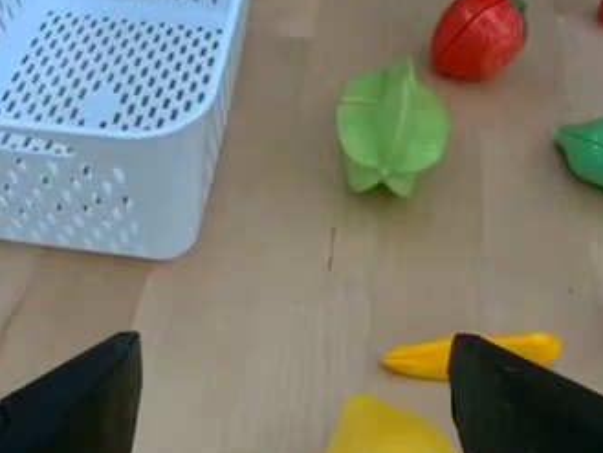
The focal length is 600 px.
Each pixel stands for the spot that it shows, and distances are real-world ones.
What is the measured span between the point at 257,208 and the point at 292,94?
7.9 cm

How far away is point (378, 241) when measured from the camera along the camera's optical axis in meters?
0.265

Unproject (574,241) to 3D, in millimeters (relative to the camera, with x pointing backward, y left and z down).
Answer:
(-278, -121, 7)

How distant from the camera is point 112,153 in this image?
175 millimetres

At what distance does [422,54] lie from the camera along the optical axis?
0.347 metres

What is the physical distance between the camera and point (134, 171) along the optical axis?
184 millimetres

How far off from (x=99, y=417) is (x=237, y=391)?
0.142 m

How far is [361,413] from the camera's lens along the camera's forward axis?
19.0 cm

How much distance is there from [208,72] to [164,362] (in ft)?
0.538

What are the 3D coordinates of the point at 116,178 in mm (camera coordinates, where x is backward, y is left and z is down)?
(-189, 61, -16)

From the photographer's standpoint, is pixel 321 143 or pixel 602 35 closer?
pixel 321 143

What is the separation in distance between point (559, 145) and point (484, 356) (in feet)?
0.814

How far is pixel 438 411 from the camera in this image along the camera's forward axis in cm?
22.2

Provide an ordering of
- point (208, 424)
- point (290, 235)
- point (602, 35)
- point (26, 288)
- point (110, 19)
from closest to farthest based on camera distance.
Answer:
point (208, 424), point (26, 288), point (290, 235), point (110, 19), point (602, 35)

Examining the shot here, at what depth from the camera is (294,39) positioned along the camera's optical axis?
1.129ft

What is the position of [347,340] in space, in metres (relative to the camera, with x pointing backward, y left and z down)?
(-0.235, -0.017, 0.045)

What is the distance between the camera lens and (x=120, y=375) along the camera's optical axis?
0.286 ft

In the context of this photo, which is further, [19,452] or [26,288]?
[26,288]

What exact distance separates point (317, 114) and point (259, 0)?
0.330ft

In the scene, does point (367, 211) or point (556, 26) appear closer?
point (367, 211)

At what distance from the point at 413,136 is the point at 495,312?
80 mm

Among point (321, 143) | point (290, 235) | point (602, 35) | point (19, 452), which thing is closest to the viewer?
point (19, 452)

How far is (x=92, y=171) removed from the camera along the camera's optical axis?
0.607ft
